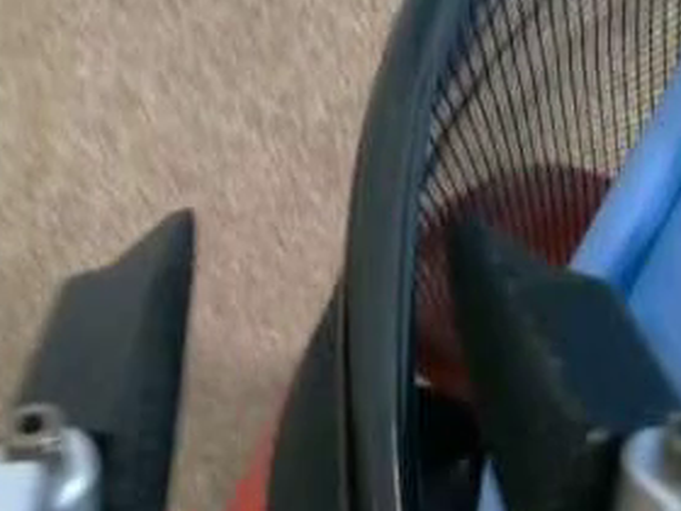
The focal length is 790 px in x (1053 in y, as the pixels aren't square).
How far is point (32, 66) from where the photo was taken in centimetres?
36.8

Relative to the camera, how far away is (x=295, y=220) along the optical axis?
1.300 feet

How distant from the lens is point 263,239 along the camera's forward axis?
38.6 cm

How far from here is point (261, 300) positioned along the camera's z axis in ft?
1.237

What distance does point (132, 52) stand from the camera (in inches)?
15.33

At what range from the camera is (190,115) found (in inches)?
15.40

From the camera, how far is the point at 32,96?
0.364 m
